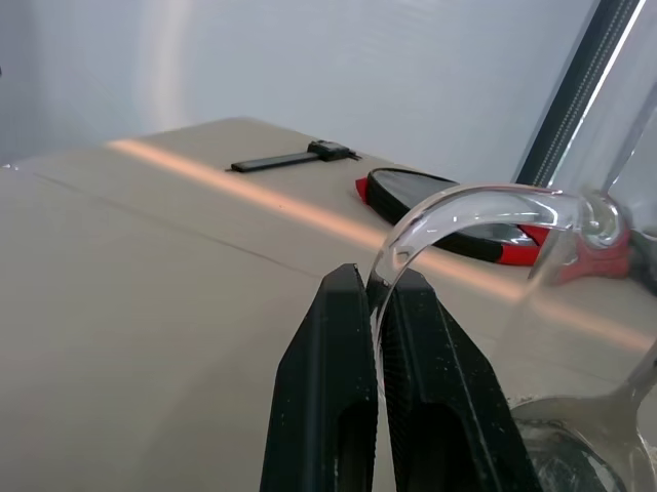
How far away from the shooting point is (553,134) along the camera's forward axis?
0.744 m

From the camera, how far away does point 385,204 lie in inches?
14.13

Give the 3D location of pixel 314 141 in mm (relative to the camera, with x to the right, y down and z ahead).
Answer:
(-18, -146, 557)

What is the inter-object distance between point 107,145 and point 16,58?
70.4 centimetres

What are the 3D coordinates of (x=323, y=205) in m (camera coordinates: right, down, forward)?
(-0.003, -0.037, 0.358)

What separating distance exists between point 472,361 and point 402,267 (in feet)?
0.073

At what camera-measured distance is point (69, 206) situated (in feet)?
0.795

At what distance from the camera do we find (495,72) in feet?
2.454

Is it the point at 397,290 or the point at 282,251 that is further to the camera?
the point at 282,251

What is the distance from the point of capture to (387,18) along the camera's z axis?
740 millimetres

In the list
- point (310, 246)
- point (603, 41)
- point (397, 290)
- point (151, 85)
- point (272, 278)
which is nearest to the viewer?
point (397, 290)

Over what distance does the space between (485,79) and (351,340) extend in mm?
819

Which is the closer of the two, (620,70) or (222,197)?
(222,197)

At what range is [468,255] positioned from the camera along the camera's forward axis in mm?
334

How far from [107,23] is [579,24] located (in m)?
0.881

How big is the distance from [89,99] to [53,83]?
3.13 inches

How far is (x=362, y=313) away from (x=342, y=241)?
0.755 feet

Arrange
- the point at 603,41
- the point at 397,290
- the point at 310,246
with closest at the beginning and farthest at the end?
the point at 397,290 < the point at 310,246 < the point at 603,41

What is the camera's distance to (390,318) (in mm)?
73

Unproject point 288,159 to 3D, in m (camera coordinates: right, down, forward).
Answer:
(-0.043, -0.100, 0.456)

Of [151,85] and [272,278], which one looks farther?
[151,85]

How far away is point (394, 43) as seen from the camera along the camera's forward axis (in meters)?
0.752

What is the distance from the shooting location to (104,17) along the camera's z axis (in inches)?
30.64
